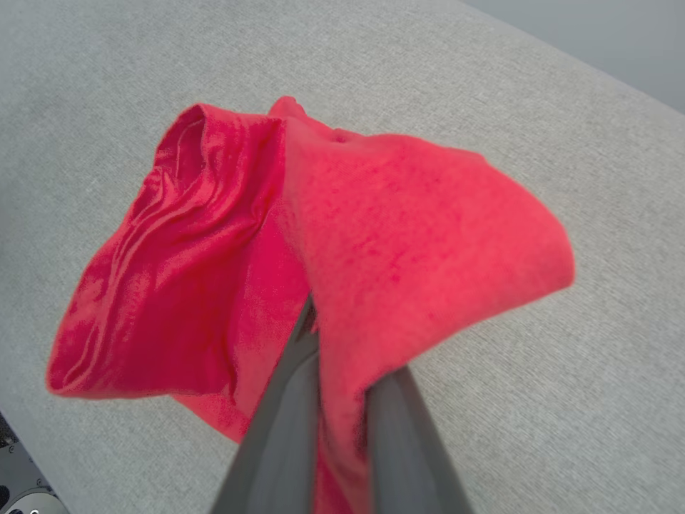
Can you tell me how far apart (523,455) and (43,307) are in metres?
0.320

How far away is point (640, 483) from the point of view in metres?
0.180

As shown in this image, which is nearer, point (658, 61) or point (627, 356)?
point (627, 356)

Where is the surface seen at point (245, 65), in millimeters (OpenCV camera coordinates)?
(-80, -158, 282)

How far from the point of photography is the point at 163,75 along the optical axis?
0.284m

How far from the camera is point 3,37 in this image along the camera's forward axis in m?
0.327

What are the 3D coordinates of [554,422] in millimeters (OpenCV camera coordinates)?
(114, 89, 191)

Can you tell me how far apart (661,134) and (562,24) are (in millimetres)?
268

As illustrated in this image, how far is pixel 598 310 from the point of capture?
0.687 ft

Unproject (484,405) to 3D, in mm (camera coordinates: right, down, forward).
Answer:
(78, 82, 195)

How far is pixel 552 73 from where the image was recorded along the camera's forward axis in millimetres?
283

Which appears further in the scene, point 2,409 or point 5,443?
point 5,443

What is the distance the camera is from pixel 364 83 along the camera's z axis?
0.271m

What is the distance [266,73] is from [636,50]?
438 mm

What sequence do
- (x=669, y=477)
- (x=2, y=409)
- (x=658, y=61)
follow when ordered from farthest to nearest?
(x=658, y=61), (x=2, y=409), (x=669, y=477)

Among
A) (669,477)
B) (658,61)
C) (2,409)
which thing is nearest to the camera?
(669,477)

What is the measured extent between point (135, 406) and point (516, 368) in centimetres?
22.9

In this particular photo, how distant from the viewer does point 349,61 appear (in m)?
0.280

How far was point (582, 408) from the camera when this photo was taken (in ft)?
0.631

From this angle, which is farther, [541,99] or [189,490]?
[541,99]

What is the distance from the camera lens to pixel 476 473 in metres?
0.185

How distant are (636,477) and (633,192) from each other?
17.4cm

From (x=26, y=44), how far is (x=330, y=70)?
0.313m
